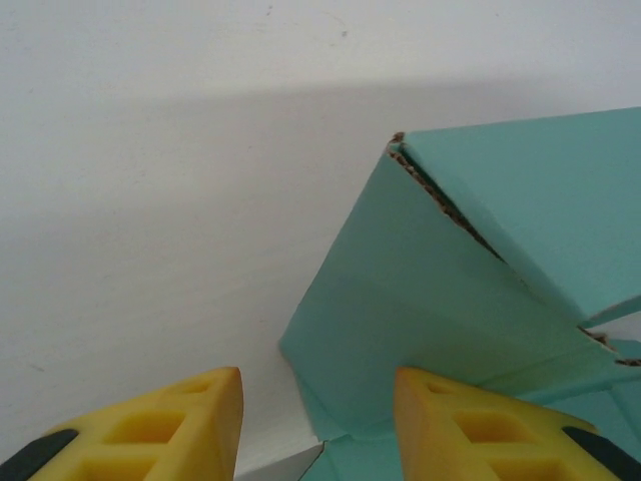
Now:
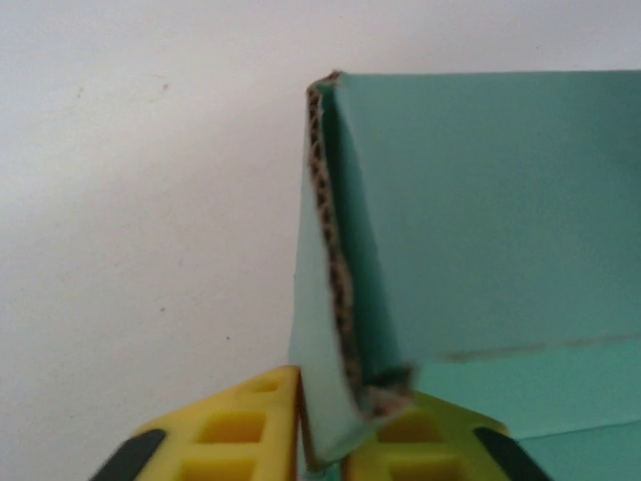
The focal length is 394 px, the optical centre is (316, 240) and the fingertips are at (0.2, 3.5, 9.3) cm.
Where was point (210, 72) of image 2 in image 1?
[383, 33]
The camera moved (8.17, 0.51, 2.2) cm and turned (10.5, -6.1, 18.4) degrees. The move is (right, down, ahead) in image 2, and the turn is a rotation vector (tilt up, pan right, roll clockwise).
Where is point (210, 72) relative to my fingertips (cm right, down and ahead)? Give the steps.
Match in image 1: (383, 33)
Lens distortion: small
With the camera's turn undone = (383, 33) rotated by (-10.5, 6.1, -18.4) degrees = (365, 99)
Parallax in x = 365 - 210 = 155 px
Pixels from centre = 365 - 316 = 49 px
Depth = (focal length * move right - pixels from centre * move ahead) / parallax = (394 * 8.17 - 49 * 2.2) / 155 = (3218.98 - 107.8) / 155 = 3111.18 / 155 = 20.1 cm
Right of the camera = (x - centre x) * depth / focal length = (210 - 316) * 20.1 / 394 = -5.4 cm
Down from the camera = (y - centre y) * depth / focal length = (72 - 240) * 20.1 / 394 = -8.6 cm
From the fingertips = (right, down, depth) - fingertips = (-5.4, -8.6, 20.1) - (0.2, 3.5, 9.3) = (-5.6, -12.1, 10.8) cm
Would the fingertips close on that exact spot? no
